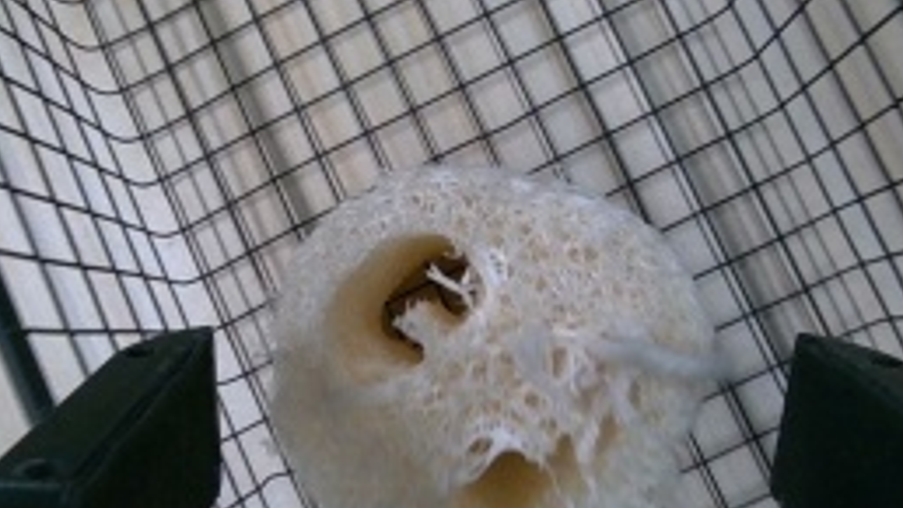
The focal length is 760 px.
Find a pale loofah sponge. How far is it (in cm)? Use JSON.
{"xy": [491, 331], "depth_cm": 10.1}
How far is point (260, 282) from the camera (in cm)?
18.9
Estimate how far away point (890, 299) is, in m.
0.17
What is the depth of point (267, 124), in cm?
18.9
